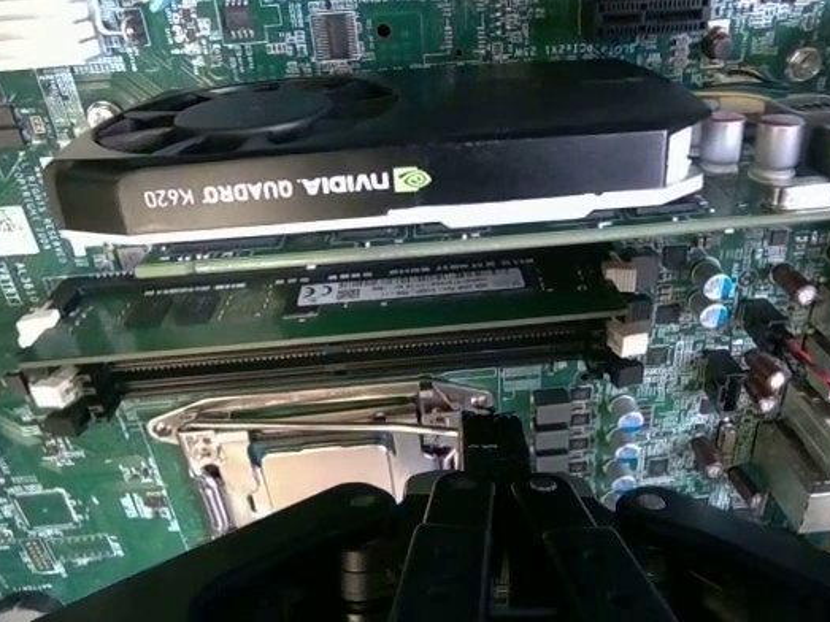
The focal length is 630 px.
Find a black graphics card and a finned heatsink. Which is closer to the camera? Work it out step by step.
Black graphics card: at (459, 146), depth: about 7.9 cm
Finned heatsink: at (15, 10), depth: about 12.2 cm
Depths: 7.9 < 12.2
Closer: black graphics card
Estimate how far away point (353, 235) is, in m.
0.09
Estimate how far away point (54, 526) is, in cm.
20.1
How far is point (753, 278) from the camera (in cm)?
17.5
